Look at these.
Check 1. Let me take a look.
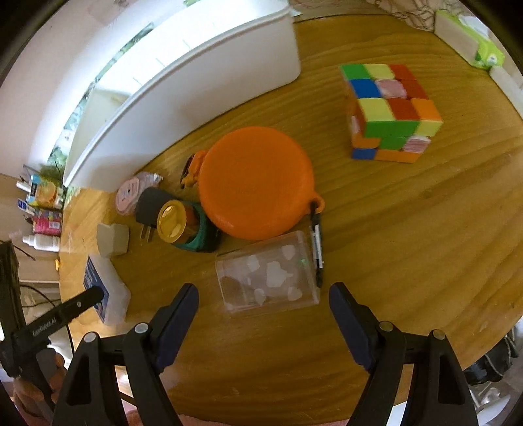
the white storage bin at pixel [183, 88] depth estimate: 12 centimeters
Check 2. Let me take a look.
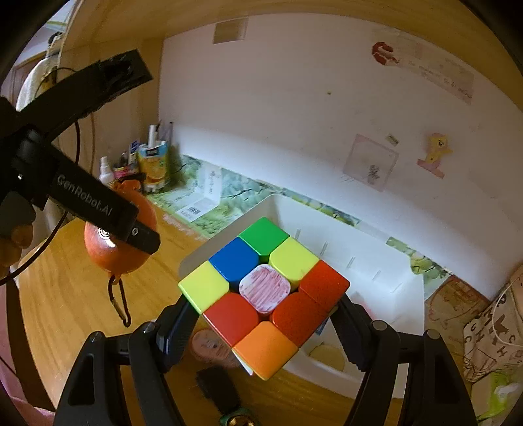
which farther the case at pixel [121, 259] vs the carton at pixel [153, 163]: the carton
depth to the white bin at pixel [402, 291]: 29 centimeters
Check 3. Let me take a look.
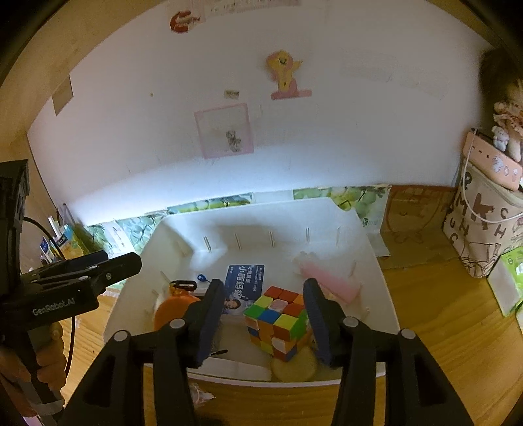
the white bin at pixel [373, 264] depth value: 18 centimeters
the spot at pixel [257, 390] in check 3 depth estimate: 17 centimeters
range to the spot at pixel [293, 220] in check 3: 31 centimeters
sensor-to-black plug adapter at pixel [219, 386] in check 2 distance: 17 centimeters
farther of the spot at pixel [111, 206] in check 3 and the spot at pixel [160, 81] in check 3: the spot at pixel [111, 206] in check 3
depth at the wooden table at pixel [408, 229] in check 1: 12 centimeters
